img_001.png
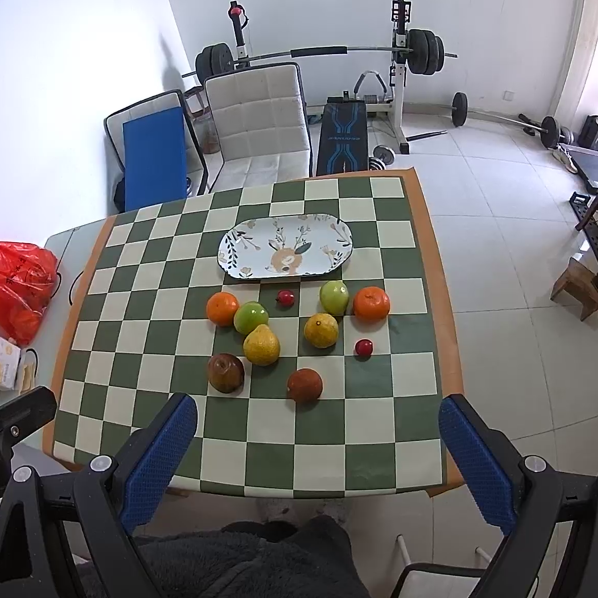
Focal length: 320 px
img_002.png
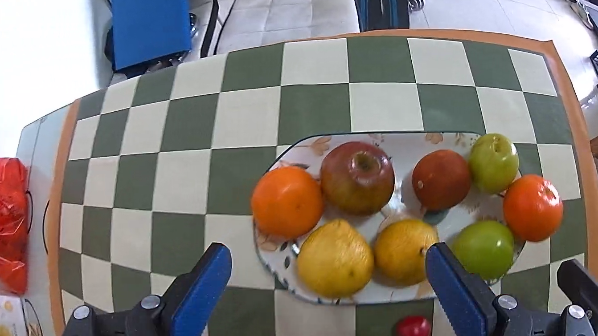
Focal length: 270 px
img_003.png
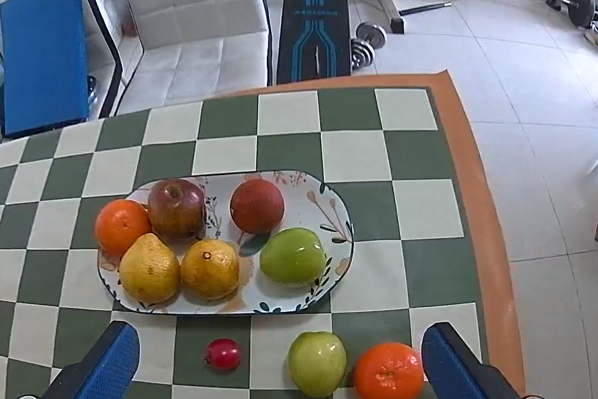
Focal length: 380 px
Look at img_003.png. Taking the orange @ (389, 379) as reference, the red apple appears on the left side in the photo.
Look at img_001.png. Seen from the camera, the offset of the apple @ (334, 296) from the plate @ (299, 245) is 6.5 centimeters right, 10.9 centimeters down and 10.5 centimeters back.
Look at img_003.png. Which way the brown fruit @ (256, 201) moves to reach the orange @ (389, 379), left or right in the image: right.
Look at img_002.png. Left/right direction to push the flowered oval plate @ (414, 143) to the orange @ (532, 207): right.
